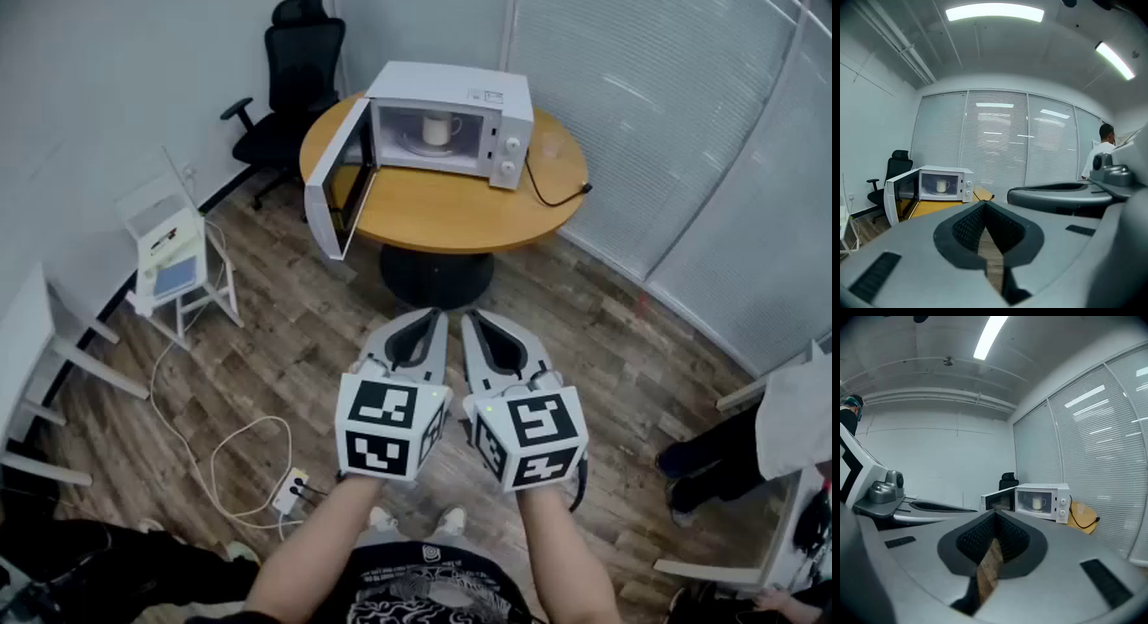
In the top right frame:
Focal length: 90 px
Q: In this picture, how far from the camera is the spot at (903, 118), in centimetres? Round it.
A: ~132 cm
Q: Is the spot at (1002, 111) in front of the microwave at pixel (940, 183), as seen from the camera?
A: nope
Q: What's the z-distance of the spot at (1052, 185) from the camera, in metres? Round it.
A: ~0.11 m
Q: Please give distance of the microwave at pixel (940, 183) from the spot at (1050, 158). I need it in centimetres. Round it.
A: ~170 cm
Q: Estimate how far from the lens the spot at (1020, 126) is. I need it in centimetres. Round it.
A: ~152 cm
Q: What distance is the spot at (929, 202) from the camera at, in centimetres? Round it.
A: ~54 cm
